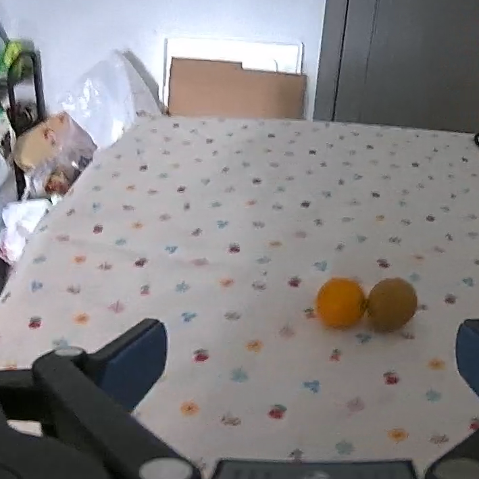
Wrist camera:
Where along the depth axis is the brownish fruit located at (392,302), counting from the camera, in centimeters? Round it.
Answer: 24 cm
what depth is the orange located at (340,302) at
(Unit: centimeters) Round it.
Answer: 24 cm
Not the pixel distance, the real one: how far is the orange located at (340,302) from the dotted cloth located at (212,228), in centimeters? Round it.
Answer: 11 cm
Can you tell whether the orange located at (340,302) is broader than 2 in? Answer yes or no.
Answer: No
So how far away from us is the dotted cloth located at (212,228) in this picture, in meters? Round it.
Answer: 0.31 m
